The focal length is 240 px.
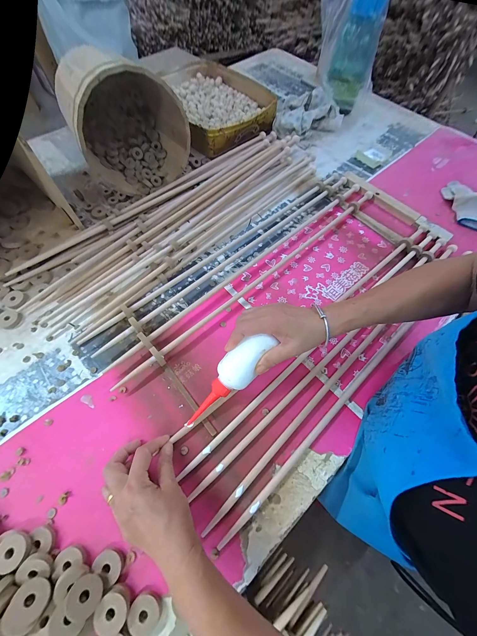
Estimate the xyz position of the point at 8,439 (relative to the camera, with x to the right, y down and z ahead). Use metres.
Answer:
(-0.333, 0.177, 0.350)

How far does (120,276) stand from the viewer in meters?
0.49

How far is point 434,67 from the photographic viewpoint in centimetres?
90.6

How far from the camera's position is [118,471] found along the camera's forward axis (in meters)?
0.31

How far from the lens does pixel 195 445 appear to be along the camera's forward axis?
0.36 metres

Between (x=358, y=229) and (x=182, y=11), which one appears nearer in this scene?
(x=358, y=229)

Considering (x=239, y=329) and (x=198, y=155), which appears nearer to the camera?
(x=239, y=329)

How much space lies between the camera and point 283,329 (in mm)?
334

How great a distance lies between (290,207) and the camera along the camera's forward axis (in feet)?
1.93

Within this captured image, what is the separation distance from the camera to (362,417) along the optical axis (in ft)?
1.25

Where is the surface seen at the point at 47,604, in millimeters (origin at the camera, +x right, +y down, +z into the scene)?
(-212, 317, 268)

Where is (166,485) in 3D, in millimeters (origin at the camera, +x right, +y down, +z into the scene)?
(-88, 205, 296)

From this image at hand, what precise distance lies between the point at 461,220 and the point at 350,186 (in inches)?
10.33

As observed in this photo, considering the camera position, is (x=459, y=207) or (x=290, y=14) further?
(x=290, y=14)

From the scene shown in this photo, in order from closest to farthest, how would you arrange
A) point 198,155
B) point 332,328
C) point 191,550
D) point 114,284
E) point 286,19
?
point 191,550 < point 332,328 < point 114,284 < point 198,155 < point 286,19

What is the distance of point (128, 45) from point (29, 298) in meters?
1.96

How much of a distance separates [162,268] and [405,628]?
119.3 centimetres

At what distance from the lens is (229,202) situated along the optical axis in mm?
577

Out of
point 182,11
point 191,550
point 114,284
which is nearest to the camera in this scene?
point 191,550

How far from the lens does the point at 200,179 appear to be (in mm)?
610

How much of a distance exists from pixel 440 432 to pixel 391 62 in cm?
147.5

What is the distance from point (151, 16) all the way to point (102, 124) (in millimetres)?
2060

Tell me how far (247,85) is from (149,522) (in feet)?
3.49
